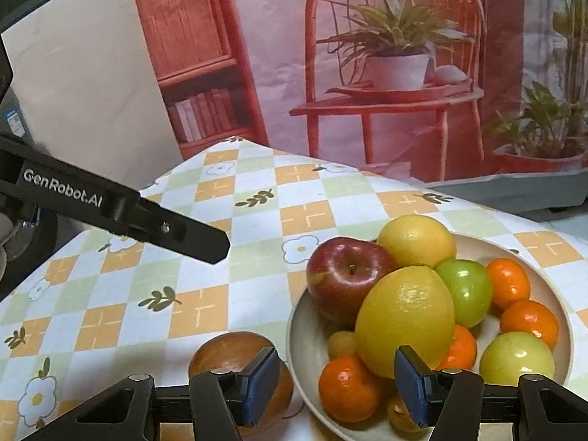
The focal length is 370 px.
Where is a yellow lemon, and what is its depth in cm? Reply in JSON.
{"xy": [408, 309], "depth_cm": 18.7}
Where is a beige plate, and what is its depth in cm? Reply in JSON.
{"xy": [308, 329], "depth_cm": 26.0}
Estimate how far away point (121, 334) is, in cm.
29.3
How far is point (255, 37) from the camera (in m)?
0.64
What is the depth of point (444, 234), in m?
0.27
